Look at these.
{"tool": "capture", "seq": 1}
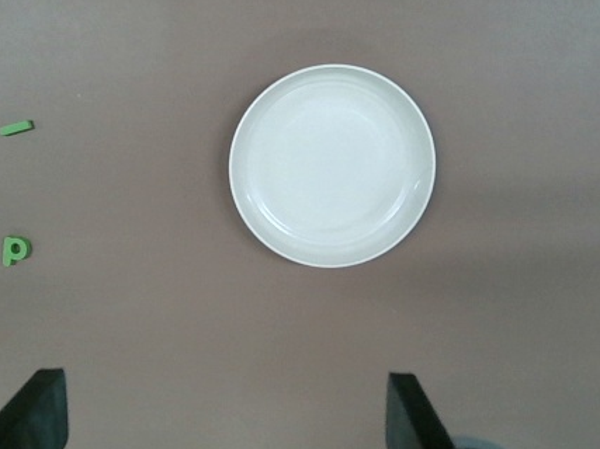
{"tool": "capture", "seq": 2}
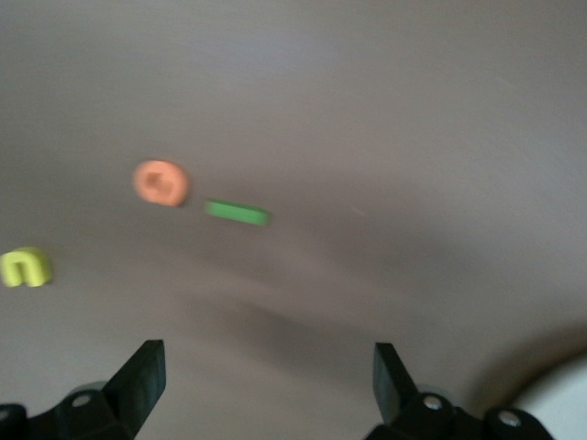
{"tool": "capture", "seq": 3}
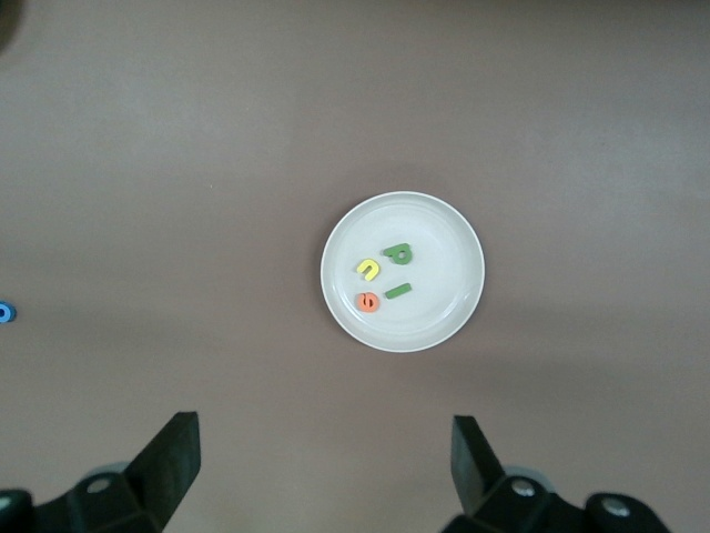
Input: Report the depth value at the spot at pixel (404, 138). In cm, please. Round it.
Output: roughly 52 cm
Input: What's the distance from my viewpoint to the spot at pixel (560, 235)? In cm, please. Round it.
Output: roughly 53 cm
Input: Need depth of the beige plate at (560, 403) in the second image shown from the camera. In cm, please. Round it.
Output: roughly 23 cm
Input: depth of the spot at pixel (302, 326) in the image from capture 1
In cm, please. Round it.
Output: roughly 59 cm
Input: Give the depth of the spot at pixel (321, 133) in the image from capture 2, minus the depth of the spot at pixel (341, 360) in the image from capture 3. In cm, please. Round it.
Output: -37 cm
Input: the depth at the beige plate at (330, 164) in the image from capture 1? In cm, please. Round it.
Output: roughly 54 cm
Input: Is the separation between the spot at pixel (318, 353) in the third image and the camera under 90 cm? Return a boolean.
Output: true
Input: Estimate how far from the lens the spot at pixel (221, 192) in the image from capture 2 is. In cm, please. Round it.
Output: roughly 21 cm
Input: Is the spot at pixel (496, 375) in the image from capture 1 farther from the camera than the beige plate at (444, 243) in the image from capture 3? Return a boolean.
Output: true
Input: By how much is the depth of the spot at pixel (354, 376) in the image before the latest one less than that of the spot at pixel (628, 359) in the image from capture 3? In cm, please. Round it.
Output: 31 cm
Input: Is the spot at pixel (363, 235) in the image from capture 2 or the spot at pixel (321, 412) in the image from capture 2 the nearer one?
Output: the spot at pixel (363, 235) in the image from capture 2
